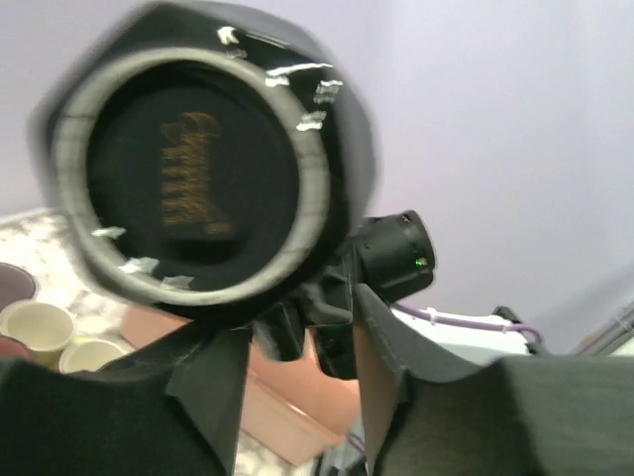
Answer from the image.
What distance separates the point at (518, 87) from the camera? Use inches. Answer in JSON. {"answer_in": 25.4}
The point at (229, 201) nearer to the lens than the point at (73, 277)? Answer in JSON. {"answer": true}
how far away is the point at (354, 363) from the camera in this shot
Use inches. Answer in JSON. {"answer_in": 13.4}
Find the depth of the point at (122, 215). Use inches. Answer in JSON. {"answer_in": 3.6}
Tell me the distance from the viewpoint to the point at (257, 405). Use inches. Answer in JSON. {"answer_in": 24.7}
